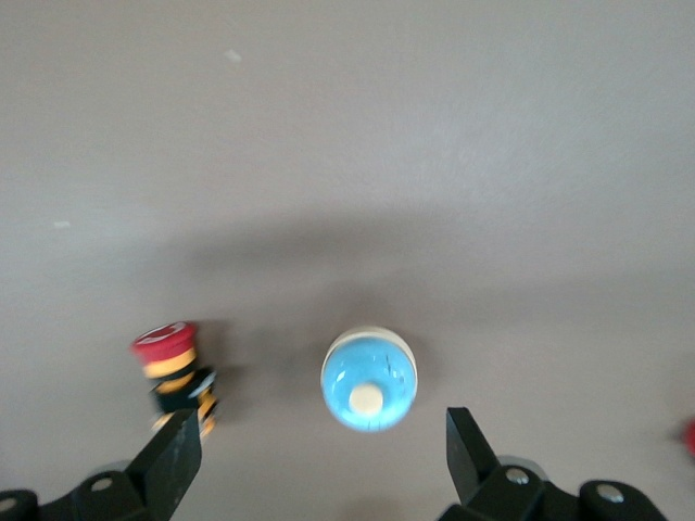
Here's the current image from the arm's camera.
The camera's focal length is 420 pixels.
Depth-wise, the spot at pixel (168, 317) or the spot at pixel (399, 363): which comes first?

the spot at pixel (399, 363)

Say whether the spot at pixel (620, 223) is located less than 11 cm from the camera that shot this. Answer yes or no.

no

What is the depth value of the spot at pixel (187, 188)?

27.0 cm

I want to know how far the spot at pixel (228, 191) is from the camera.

26.8 cm

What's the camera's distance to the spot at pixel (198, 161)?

26.7 cm

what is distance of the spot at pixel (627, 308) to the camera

25.7 cm

